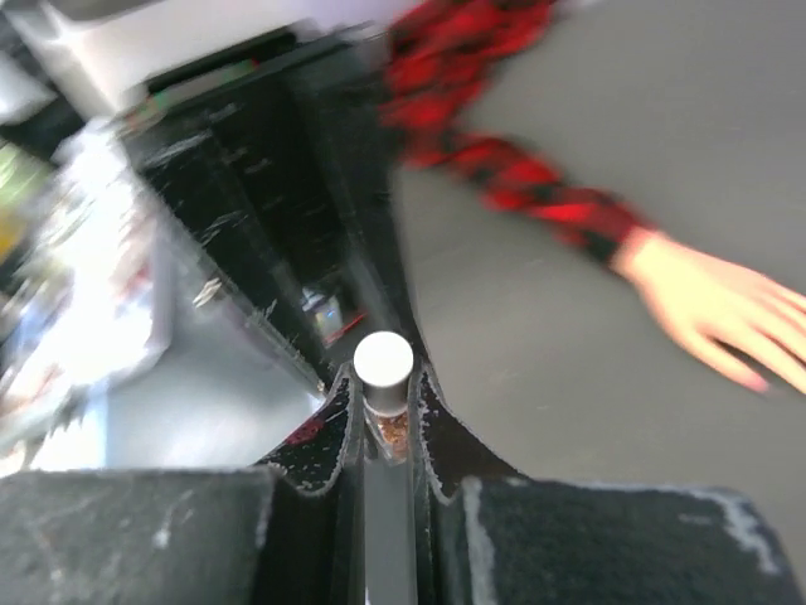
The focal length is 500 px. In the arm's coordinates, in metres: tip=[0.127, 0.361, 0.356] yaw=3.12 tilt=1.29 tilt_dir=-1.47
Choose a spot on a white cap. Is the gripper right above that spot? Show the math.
White cap: pixel (384, 356)
Going straight down, the gripper lands at: (390, 373)
Gap right in the image ≈ 0.008 m
Gap up in the image ≈ -0.002 m
Image right, in the arm's axes = (cos(yaw), sin(yaw)) = (cos(3.12), sin(3.12)) = (-1.000, 0.022)
Image up, in the arm's axes = (-sin(yaw), cos(yaw)) = (-0.022, -1.000)
Move = gap right * image right + gap up * image up = 0.008 * (-1.000, 0.022) + (-0.002) * (-0.022, -1.000) = (-0.008, 0.002) m
Target = tip + move = (0.127, 0.361) + (-0.008, 0.002) = (0.119, 0.363) m
Distance to move = sqrt((-0.008)^2 + 0.002^2) = 0.008 m
Lined up (within 0.02 m)? 0.008 < 0.02, so yes
